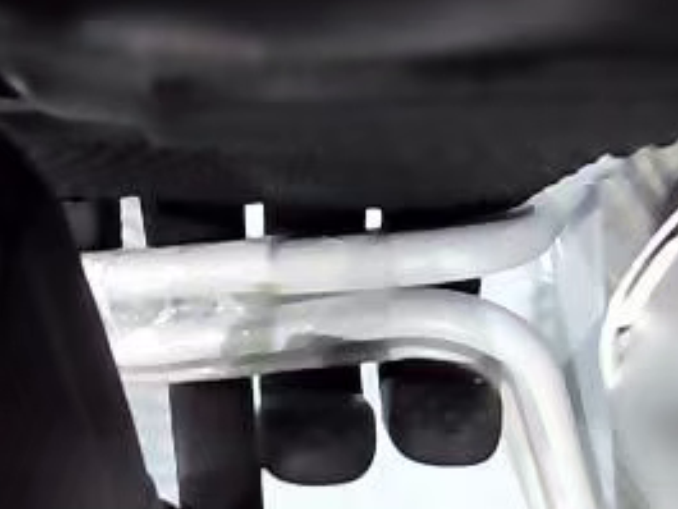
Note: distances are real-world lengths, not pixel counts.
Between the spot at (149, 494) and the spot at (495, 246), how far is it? approx 0.051 meters
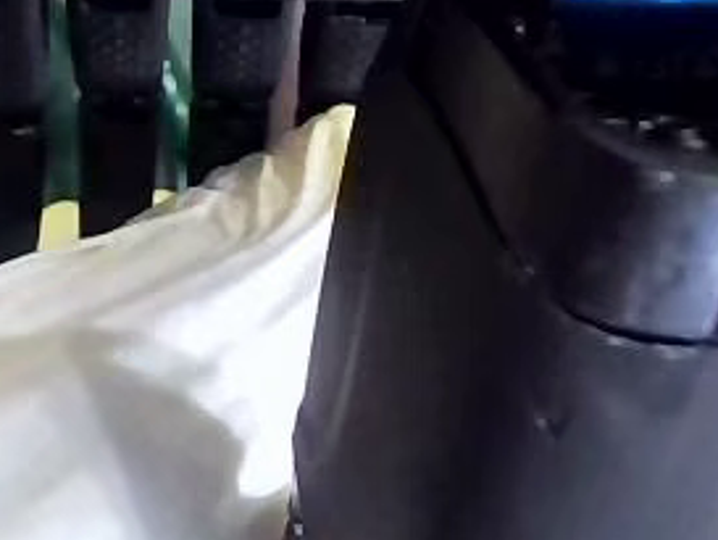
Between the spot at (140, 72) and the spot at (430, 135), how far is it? approx 0.094 meters
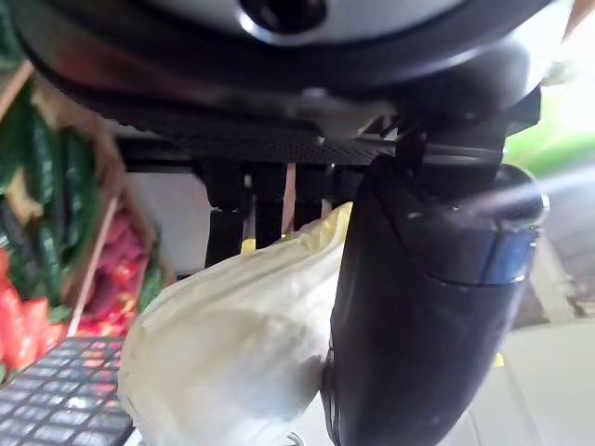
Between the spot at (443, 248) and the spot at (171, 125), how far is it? approx 0.054 meters
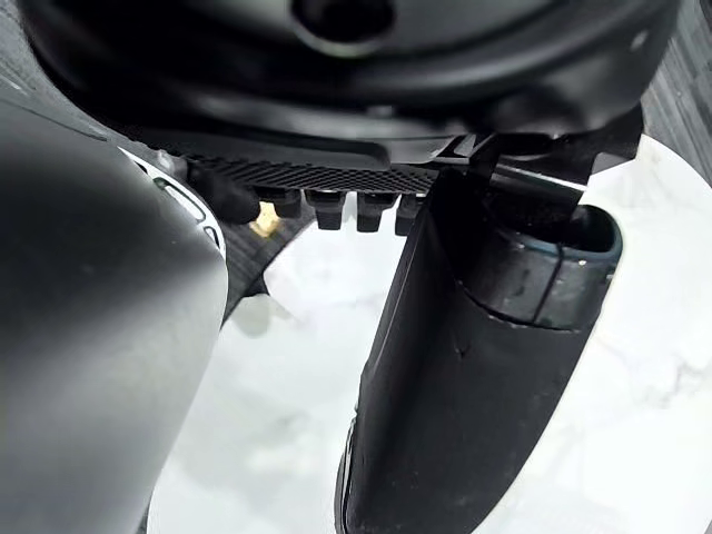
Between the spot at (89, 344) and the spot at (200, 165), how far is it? approx 0.059 meters
